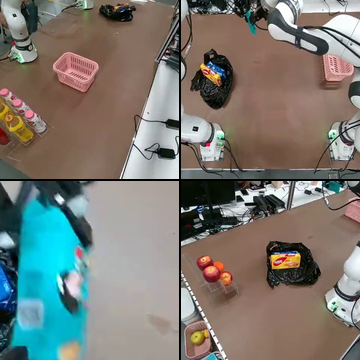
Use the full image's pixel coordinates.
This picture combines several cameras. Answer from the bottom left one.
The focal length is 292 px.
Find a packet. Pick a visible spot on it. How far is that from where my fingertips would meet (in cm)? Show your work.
Where the fingertips would meet: at (117, 346), depth ~ 15.6 cm
Packet: at (50, 297), depth ~ 17.1 cm
Ahead = object depth - fingertip depth = 17.1 - 15.6 = 1.5 cm
Right of the fingertips ~ -4.0 cm
Down from the fingertips ~ -2.4 cm
Total distance = sqrt(ahead**2 + right**2 + down**2) = sqrt(1.5**2 + (-4.0)**2 + (-2.4)**2) = 4.9 cm
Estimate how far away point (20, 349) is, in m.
0.136
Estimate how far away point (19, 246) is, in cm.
17.7
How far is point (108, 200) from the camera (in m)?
0.709
